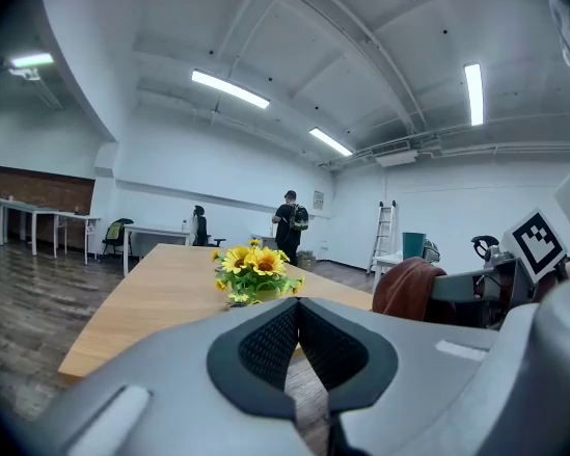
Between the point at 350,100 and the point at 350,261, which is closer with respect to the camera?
the point at 350,100

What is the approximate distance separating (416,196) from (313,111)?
3016 millimetres

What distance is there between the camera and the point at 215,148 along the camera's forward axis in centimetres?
296.9

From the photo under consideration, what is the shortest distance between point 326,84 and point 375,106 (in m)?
1.05

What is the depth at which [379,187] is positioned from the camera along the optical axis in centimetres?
364.5

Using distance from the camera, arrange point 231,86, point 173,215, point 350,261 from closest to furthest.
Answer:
point 231,86
point 173,215
point 350,261

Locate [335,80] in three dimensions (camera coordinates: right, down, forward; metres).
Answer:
(0.794, -2.426, 1.880)

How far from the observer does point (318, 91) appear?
2.19 metres

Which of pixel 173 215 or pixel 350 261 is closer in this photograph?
pixel 173 215

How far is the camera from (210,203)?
3127 millimetres

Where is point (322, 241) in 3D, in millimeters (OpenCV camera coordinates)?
(1160, 426, 4768)

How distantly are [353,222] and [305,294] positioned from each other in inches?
162.30

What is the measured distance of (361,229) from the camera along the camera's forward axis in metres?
3.96

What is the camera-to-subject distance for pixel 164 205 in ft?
8.68

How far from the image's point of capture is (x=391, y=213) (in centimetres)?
324.4

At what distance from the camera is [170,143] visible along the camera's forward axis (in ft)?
8.13

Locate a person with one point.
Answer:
(290, 223)

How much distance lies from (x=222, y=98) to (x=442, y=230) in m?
5.21

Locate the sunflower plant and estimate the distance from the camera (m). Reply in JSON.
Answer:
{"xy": [256, 270], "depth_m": 0.305}
